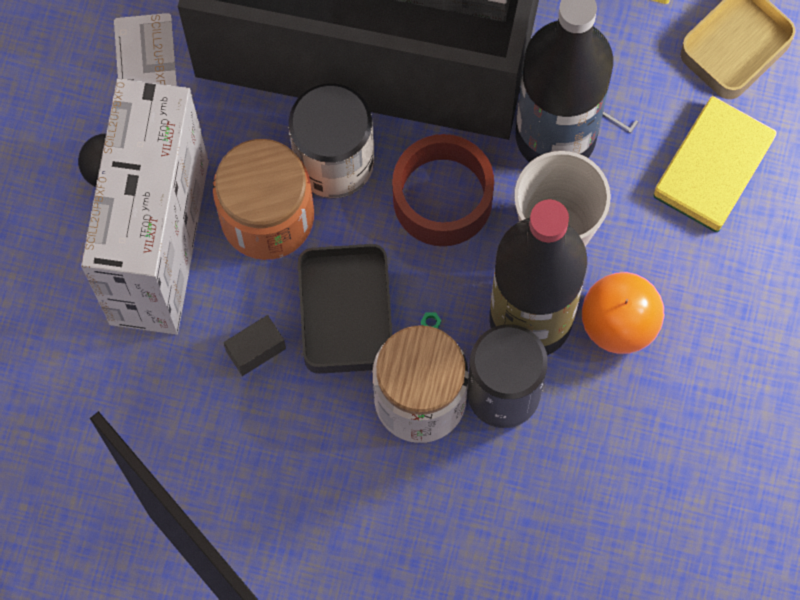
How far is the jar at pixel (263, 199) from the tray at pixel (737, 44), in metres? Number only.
0.48

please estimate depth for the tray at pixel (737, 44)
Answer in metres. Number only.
2.19

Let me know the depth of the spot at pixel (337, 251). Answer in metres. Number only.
2.12

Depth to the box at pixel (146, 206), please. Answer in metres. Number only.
1.95

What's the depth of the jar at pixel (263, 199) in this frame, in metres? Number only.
2.04

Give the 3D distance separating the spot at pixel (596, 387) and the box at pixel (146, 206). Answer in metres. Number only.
0.45

